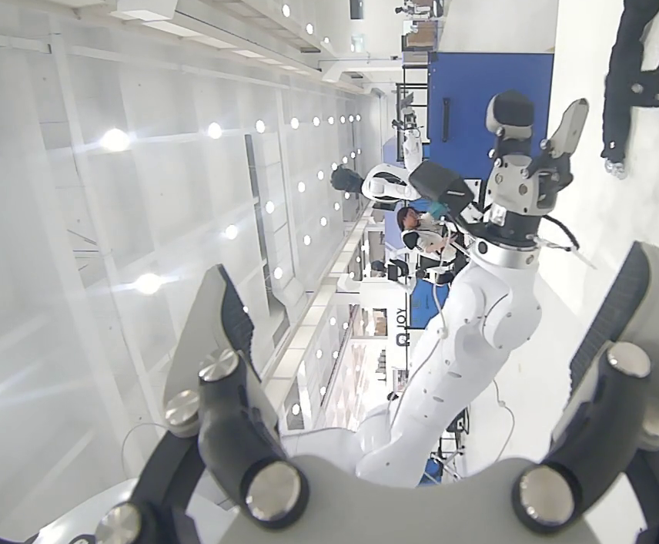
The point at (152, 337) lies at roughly 4.33 m from the camera.
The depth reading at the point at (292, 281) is 6.33 m.
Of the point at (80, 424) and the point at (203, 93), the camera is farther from the point at (203, 93).
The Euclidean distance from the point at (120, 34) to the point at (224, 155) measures 1.67 m.
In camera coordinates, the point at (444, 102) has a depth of 0.98 m.
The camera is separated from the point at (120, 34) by 3.71 m.
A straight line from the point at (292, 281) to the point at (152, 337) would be 2.44 m long.
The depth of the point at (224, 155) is 5.00 m.
